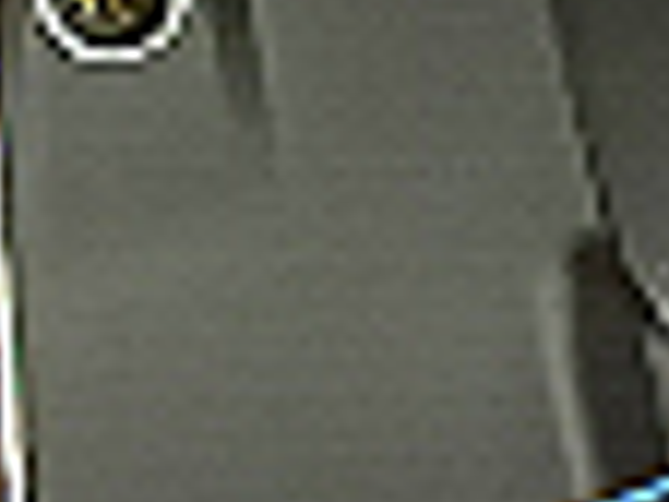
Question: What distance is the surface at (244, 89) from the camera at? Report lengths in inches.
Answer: 17.8 in.

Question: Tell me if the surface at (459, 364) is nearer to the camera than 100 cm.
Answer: Yes.

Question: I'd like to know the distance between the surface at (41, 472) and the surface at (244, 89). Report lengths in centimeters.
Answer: 15.8 cm.

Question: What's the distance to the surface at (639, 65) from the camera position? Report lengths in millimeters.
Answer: 481 mm.

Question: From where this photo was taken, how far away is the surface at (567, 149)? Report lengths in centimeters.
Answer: 44.0 cm.

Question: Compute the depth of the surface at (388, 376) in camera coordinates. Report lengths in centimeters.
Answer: 42.8 cm.

